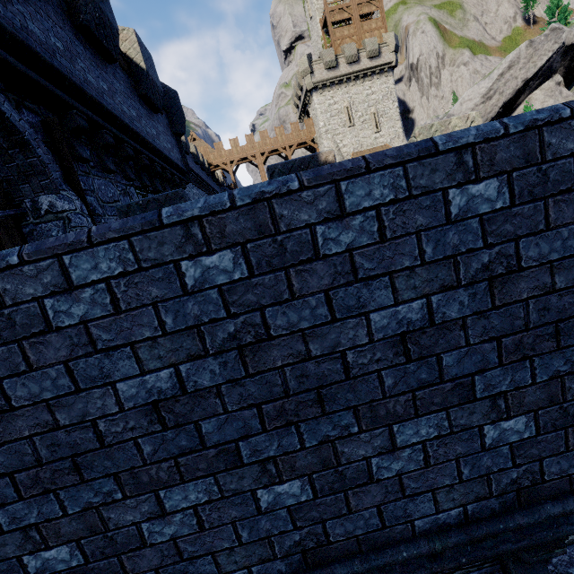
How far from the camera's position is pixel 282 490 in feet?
5.99

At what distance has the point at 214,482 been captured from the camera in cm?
179

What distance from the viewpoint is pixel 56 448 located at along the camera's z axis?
5.52 ft

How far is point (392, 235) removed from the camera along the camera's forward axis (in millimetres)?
1589

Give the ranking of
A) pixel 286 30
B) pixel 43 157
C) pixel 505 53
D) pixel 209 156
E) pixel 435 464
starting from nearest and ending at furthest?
pixel 435 464
pixel 43 157
pixel 209 156
pixel 505 53
pixel 286 30

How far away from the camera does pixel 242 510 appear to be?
183 centimetres

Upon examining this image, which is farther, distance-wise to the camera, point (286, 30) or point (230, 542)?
point (286, 30)

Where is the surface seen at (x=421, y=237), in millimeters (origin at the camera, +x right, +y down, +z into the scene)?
(753, -278, 1602)

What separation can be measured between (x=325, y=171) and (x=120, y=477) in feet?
7.06

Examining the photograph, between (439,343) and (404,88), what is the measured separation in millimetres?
71939

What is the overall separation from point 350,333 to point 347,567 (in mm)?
1610

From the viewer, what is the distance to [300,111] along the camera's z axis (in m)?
40.5

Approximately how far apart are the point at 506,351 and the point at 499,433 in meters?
0.56

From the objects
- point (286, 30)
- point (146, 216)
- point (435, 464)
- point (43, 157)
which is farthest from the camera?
point (286, 30)

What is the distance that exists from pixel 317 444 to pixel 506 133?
2.07 metres

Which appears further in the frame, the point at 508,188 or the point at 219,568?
the point at 219,568

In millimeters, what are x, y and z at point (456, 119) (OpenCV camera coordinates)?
(3308, -3256, 5586)

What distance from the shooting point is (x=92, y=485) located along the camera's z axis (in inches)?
68.4

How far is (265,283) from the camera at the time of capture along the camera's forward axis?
62.6 inches

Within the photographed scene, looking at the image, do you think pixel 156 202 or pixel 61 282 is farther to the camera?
pixel 156 202

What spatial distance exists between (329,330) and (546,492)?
1939mm

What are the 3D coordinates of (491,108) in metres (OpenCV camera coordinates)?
(25.44, -22.10, 35.62)

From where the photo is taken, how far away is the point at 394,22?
60.7 metres
